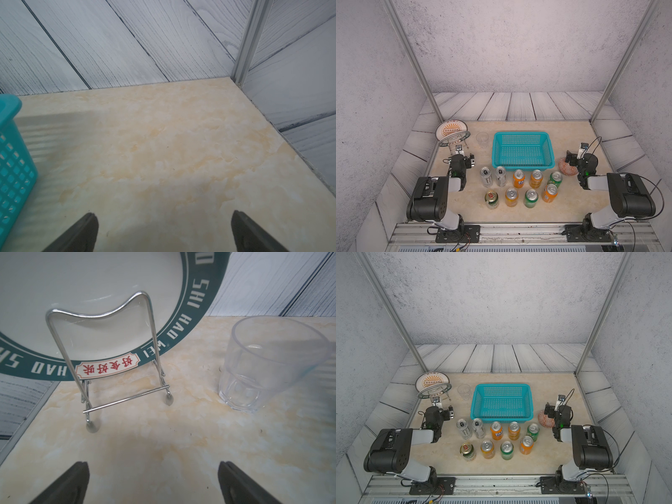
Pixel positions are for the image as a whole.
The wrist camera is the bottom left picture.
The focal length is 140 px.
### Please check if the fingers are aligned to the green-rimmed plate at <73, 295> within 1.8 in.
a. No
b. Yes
a. No

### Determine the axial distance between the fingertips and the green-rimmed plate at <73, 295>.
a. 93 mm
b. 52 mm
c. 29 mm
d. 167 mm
b. 52 mm

